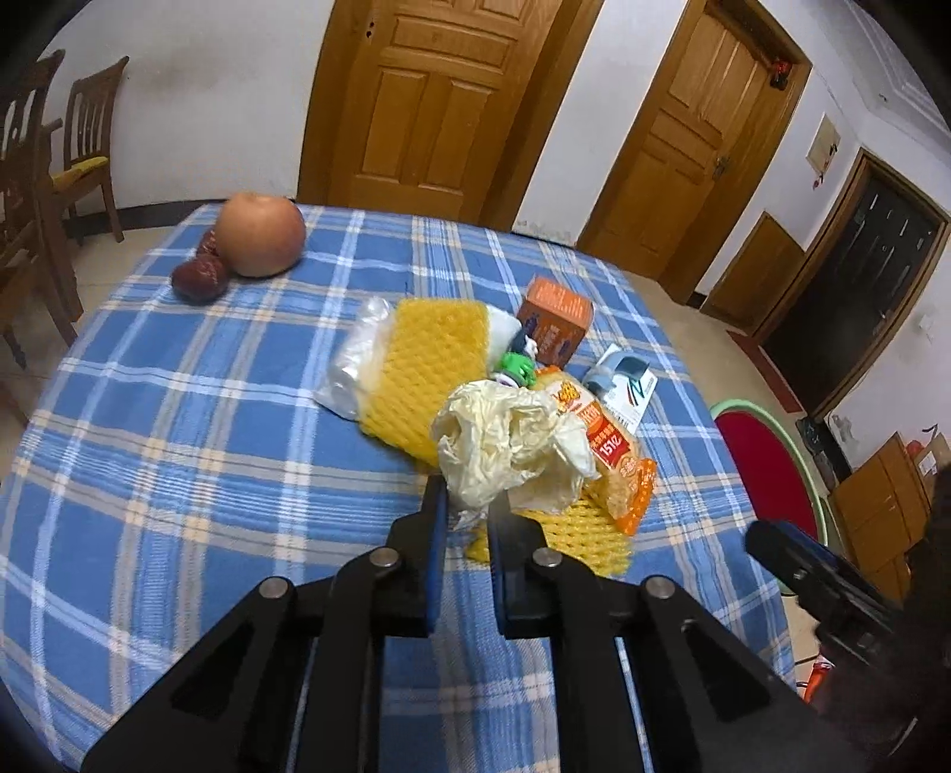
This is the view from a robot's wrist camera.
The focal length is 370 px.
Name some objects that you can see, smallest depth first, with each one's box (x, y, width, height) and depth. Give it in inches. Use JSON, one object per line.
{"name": "yellow foam net", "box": [466, 494, 165, 83], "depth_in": 6.5}
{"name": "clear plastic bag", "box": [313, 296, 80, 125], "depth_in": 6.8}
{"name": "orange snack package", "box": [532, 367, 124, 169], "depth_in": 6.8}
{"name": "green toy figure", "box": [492, 329, 45, 59], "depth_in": 7.2}
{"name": "yellow foam net", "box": [360, 298, 128, 169], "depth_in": 7.3}
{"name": "dried red date", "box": [171, 253, 58, 51], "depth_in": 7.8}
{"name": "dried red date", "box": [196, 228, 23, 28], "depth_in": 9.0}
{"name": "orange cardboard box", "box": [517, 276, 76, 91], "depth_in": 9.4}
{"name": "brown wooden cabinet", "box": [702, 212, 104, 125], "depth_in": 70.8}

